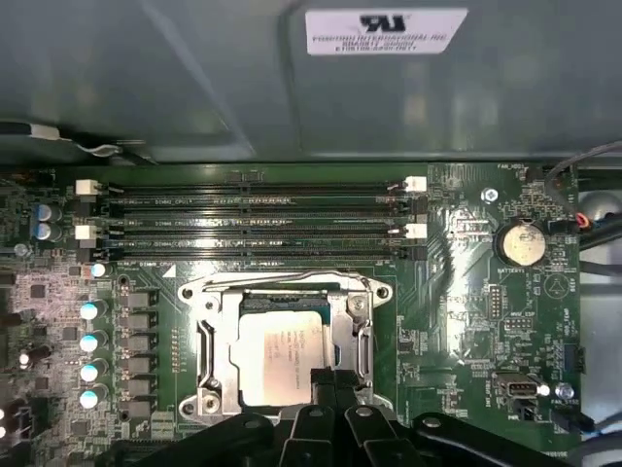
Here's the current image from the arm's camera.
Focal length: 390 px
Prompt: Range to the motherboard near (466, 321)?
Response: 19 centimeters

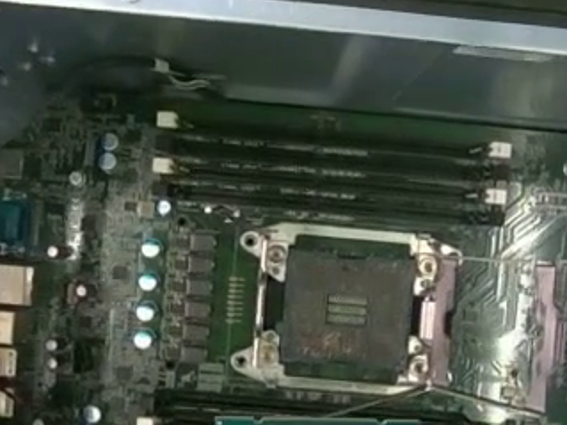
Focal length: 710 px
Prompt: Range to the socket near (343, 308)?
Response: 33 centimeters

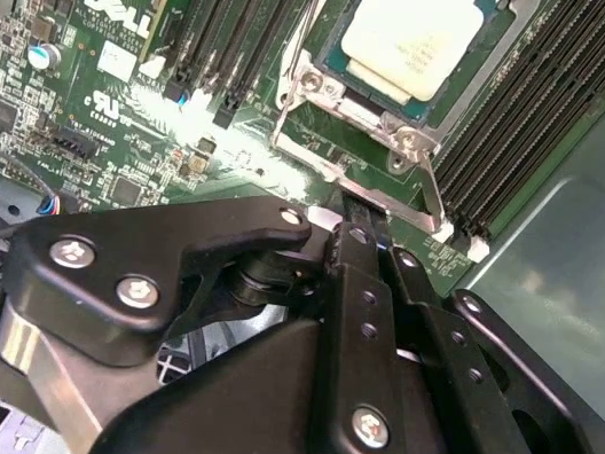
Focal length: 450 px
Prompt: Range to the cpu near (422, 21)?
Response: 17 centimeters

